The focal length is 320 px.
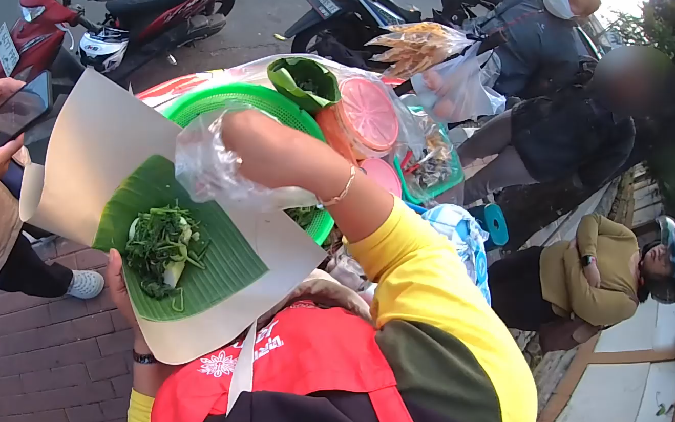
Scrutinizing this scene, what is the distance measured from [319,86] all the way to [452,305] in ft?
1.851

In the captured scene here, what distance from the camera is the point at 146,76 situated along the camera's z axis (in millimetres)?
1410

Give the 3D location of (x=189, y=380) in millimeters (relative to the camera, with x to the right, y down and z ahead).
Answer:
(-133, 159, 239)

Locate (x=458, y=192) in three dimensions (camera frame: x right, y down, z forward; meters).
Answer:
(0.454, -0.075, 1.112)

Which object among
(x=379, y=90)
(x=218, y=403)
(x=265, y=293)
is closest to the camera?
(x=218, y=403)

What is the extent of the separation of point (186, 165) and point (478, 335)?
0.313m

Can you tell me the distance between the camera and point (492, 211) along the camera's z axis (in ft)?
5.423

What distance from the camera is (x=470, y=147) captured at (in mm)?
1738

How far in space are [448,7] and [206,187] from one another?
266.2 centimetres

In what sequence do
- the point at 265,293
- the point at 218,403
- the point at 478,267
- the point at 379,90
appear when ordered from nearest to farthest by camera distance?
the point at 218,403, the point at 265,293, the point at 478,267, the point at 379,90

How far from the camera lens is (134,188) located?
12.92 inches

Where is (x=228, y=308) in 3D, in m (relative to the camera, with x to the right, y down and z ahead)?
(-0.128, 0.118, 0.347)

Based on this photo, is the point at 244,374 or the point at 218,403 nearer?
the point at 218,403

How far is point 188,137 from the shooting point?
0.991 feet

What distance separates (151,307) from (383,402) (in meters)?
0.279

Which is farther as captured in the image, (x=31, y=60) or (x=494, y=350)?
(x=31, y=60)

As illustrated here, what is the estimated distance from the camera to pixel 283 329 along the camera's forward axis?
290mm

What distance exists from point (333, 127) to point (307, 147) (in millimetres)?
348

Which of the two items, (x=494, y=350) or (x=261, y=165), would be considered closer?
(x=494, y=350)

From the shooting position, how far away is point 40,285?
2.057 feet

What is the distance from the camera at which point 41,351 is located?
0.800 meters

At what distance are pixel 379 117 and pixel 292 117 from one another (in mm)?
201

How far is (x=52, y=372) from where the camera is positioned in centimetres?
80.5
